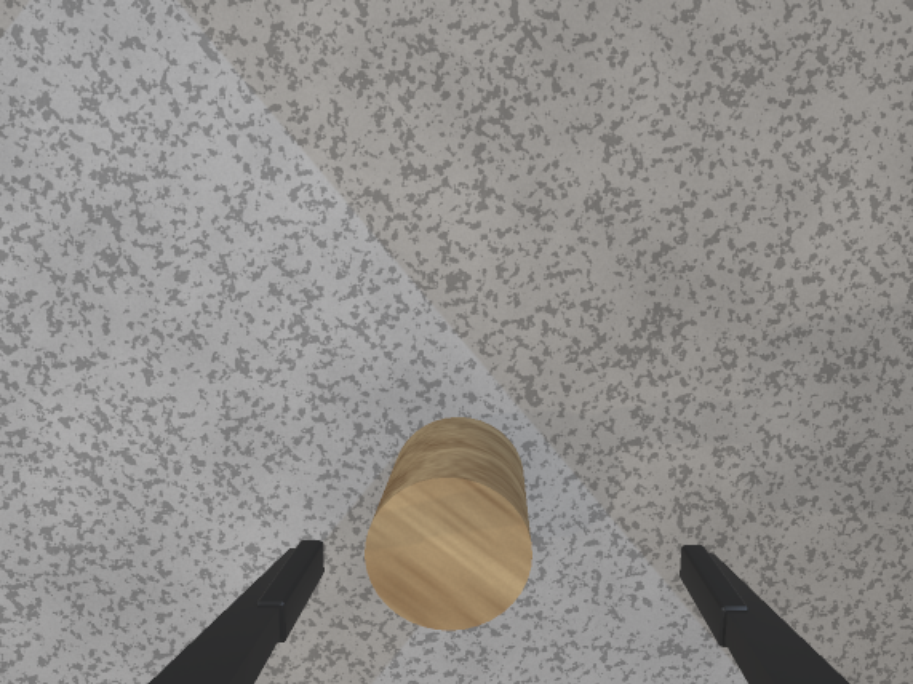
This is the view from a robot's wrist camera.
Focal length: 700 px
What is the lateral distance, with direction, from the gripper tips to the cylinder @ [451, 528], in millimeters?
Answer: Left: 12 mm
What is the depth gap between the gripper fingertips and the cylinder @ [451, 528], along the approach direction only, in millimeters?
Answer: 9 mm
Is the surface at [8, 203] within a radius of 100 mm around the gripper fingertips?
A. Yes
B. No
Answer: B
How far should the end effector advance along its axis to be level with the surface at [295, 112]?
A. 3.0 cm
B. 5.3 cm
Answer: B
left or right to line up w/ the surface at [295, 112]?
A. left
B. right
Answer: A
